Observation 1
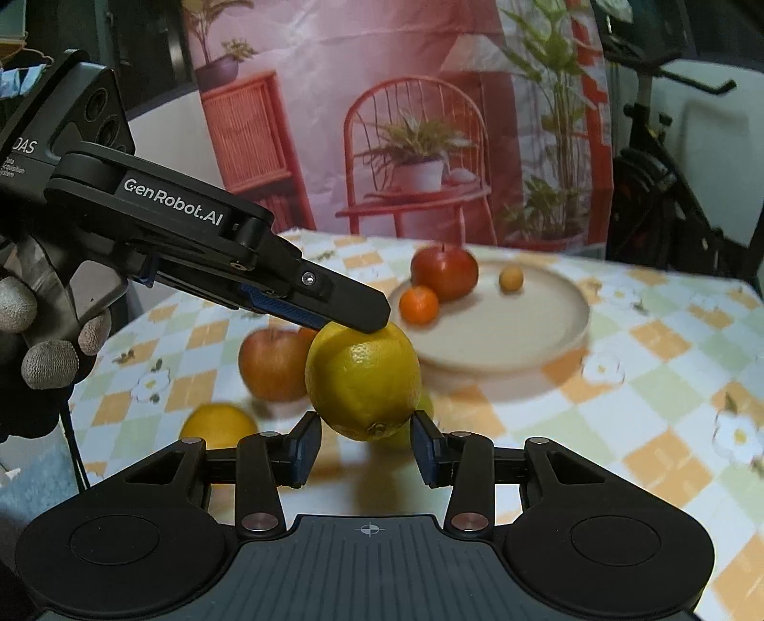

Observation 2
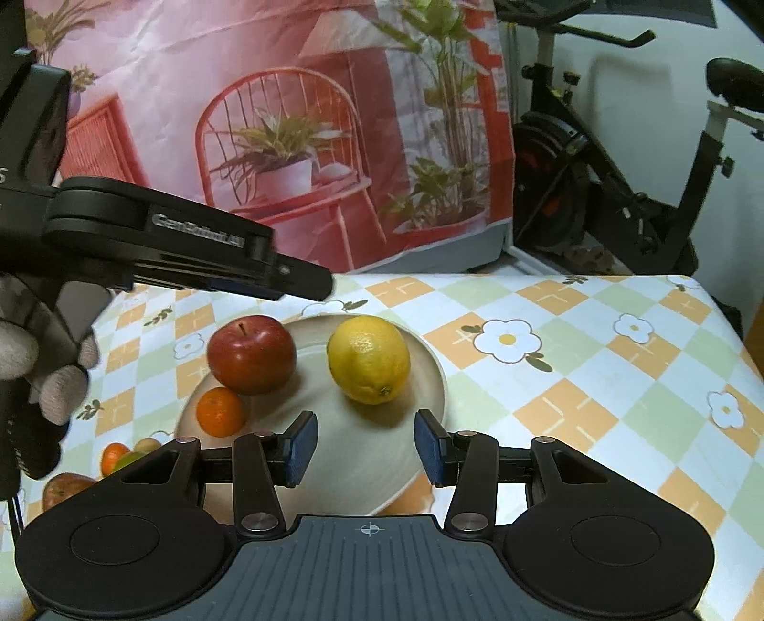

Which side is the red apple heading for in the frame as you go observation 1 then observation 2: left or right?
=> left
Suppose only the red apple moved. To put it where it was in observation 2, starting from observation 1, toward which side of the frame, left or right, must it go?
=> left
